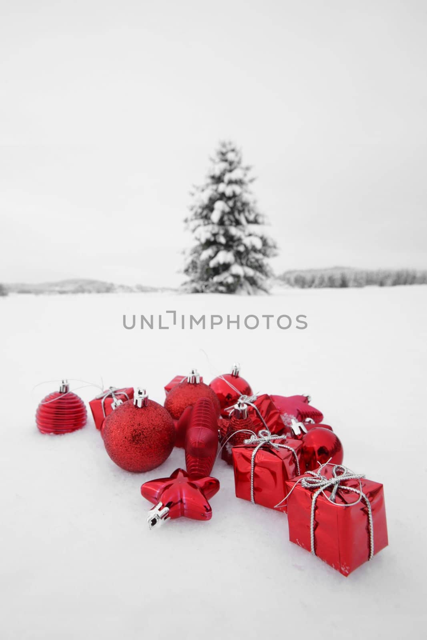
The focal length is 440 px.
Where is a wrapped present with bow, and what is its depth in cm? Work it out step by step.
Position in the image: (337, 516)
Endpoints: (298, 477), (374, 554)
Size in the image = √((374 - 298)² + (554 - 477)²) = 108 px
Real size ≈ 6.7 cm
Depth = focal length · real size / size in the image = 440 · 6.7 / 108 = 27.3 cm
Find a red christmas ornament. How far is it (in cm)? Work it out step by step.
Position in the image: (139, 434)
Endpoints: (134, 471), (144, 389)
Size in the image = √((144 - 134)² + (471 - 389)²) = 83 px
Real size ≈ 6.6 cm
Depth = focal length · real size / size in the image = 440 · 6.6 / 83 = 35.0 cm
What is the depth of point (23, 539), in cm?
29.6
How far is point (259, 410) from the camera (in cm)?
40.3
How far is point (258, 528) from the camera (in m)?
0.31
